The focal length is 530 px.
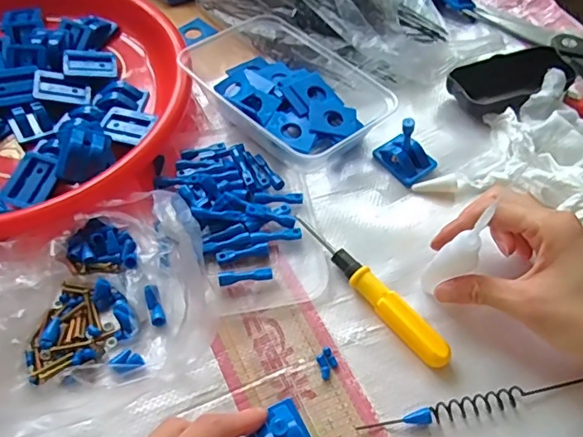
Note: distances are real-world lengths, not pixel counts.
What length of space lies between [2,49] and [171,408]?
36.3 cm

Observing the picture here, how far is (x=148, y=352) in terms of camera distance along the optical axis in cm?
34.6

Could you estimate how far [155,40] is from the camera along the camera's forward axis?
49.1 cm

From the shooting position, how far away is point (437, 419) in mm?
324

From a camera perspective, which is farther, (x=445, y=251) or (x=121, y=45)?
(x=121, y=45)

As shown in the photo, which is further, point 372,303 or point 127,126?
point 127,126

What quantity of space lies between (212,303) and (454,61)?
11.54 inches

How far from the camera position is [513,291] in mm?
320

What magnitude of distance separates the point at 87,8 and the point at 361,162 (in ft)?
1.064

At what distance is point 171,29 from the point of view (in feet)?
1.615

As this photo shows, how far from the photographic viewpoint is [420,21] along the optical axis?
499mm

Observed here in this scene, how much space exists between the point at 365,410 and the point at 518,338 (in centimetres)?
11.4

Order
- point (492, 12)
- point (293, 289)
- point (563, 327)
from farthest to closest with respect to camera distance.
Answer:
point (492, 12)
point (293, 289)
point (563, 327)

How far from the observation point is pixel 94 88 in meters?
0.476

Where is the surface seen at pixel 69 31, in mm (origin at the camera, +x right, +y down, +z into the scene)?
(-208, -175, 498)

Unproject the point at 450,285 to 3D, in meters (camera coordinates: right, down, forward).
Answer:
(0.103, 0.043, 0.343)

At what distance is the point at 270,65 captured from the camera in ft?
1.619

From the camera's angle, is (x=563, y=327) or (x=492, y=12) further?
(x=492, y=12)

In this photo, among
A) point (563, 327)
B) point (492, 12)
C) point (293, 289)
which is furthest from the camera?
point (492, 12)

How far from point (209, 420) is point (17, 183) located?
0.817 ft

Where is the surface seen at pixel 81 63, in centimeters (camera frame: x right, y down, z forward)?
(-18.9, -14.0, 48.0)

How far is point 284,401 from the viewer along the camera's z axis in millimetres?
324

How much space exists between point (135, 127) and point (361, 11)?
0.218 metres
